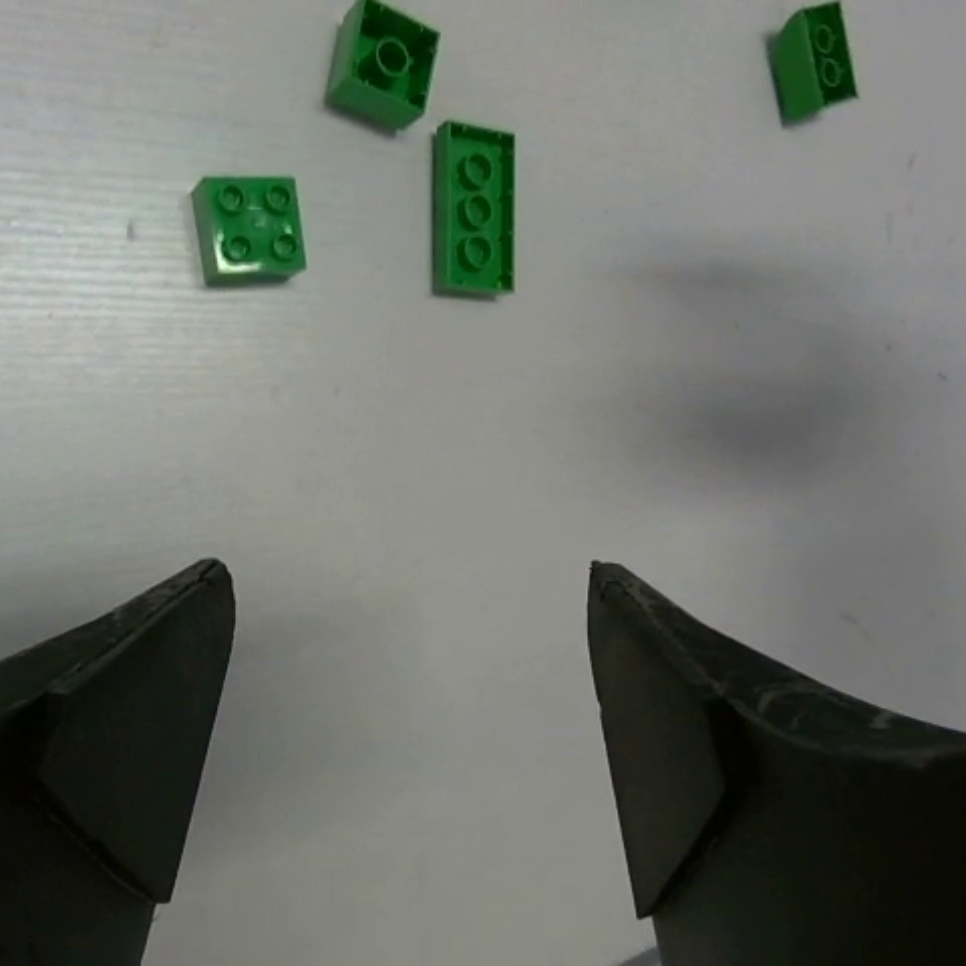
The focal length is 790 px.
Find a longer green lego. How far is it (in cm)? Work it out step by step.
Position in the image: (471, 155)
Endpoints: (473, 127), (473, 294)
Span in pixels = 294 - 127 = 167 px
Actual span ≈ 6.7 cm
Depth = focal length · actual span / span in pixels = 790 · 6.7 / 167 = 31.7 cm
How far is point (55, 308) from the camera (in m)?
0.253
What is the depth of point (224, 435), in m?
0.282
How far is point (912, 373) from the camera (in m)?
0.473
